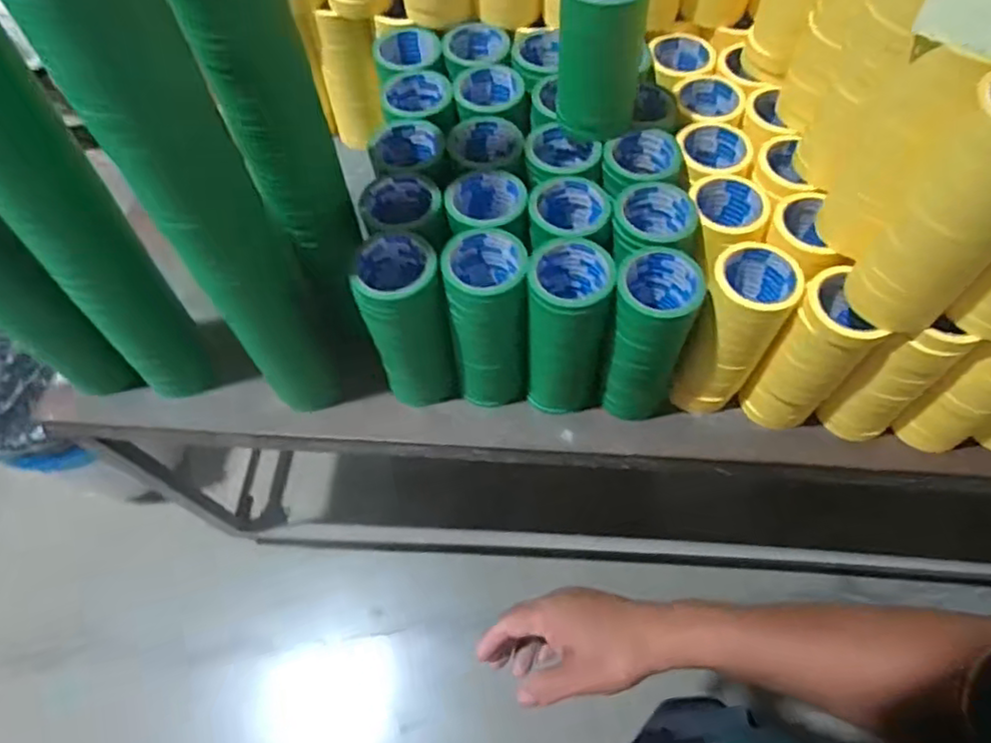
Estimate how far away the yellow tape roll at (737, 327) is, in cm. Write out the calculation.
Endpoints: (767, 244), (709, 412)
Actual size ≈ 22.1 cm
Size in pixels = sqrt((767 - 709)^2 + (412 - 244)^2) = 178 px
Focal length ≈ 630 px
Depth = focal length * actual size / size in pixels = 630 * 22.1 / 178 = 78.2 cm
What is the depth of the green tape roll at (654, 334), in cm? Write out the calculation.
Endpoints: (667, 249), (643, 419)
Actual size ≈ 21.1 cm
Size in pixels = sqrt((667 - 643)^2 + (419 - 249)^2) = 172 px
Depth = focal length * actual size / size in pixels = 630 * 21.1 / 172 = 77.3 cm
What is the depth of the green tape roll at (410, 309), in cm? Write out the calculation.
Endpoints: (387, 232), (418, 407)
Actual size ≈ 22.1 cm
Size in pixels = sqrt((418 - 387)^2 + (407 - 232)^2) = 178 px
Depth = focal length * actual size / size in pixels = 630 * 22.1 / 178 = 78.2 cm
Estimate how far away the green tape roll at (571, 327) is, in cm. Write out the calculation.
Endpoints: (571, 240), (571, 412)
Actual size ≈ 21.2 cm
Size in pixels = 412 - 240 = 172 px
Depth = focal length * actual size / size in pixels = 630 * 21.2 / 172 = 77.7 cm
